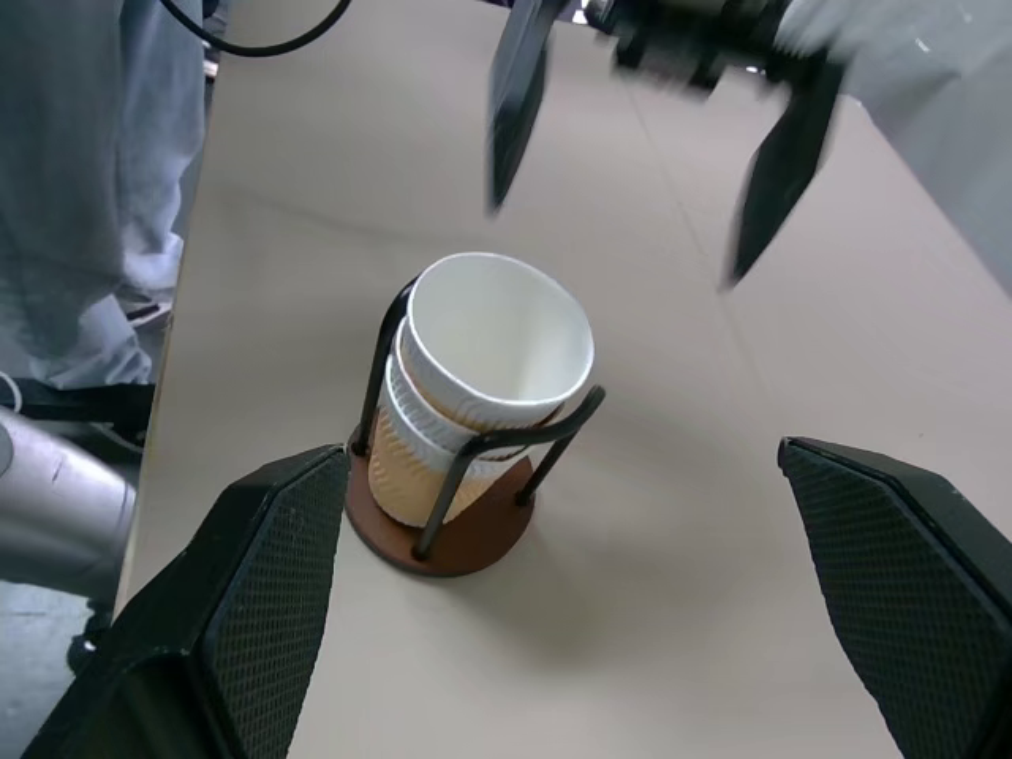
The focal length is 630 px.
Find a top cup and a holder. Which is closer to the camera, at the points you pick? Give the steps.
Top cup: pixel (497, 347), depth: about 25.6 cm
Holder: pixel (490, 525), depth: about 31.6 cm
Comparison: 25.6 < 31.6
Closer: top cup
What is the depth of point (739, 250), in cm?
19.9
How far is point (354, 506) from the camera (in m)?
0.30
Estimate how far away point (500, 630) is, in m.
0.30
